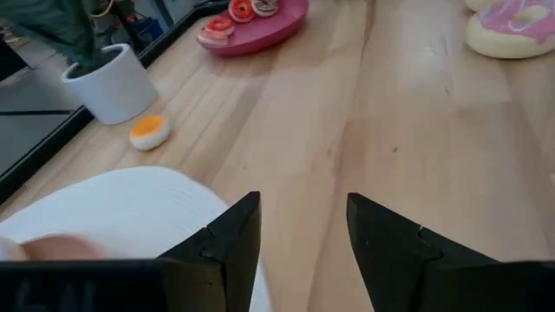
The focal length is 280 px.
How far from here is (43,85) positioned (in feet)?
10.619

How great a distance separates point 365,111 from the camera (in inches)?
10.81

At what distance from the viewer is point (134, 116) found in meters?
0.395

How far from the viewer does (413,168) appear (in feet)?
0.707

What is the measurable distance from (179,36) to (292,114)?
0.415m

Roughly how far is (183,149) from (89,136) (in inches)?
7.13

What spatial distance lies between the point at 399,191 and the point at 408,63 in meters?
0.175

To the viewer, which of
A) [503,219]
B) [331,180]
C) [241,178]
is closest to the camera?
[503,219]

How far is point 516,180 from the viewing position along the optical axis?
0.188 m

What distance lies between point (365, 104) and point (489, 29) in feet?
0.443

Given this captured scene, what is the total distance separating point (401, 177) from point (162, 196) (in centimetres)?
20.9

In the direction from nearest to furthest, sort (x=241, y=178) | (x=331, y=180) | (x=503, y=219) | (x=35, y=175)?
1. (x=503, y=219)
2. (x=331, y=180)
3. (x=241, y=178)
4. (x=35, y=175)

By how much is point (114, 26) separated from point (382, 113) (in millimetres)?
2962

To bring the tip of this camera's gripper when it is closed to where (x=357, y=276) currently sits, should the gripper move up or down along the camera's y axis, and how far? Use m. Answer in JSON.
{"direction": "down", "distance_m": 0.053}

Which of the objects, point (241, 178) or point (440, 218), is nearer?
point (440, 218)

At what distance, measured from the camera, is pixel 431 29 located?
1.137 ft

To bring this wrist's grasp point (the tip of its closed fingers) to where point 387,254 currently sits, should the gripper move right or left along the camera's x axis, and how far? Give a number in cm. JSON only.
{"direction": "right", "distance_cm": 1.8}

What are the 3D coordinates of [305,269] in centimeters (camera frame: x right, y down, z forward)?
(1.7, 7.2, 18.4)

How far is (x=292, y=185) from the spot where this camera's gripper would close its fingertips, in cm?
12.6

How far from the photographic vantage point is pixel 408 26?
1.197ft

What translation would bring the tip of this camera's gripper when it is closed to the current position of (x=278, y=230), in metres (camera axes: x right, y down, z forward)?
(-0.011, 0.034, 0.100)

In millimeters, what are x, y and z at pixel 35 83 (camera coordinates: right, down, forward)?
(-2959, -914, 3371)

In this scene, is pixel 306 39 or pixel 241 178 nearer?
pixel 241 178

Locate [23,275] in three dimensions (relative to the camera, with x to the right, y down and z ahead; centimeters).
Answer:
(-3.2, 1.5, 3.5)

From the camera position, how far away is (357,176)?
0.734 feet

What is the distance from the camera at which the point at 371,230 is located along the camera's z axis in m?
0.082

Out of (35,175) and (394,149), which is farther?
(35,175)
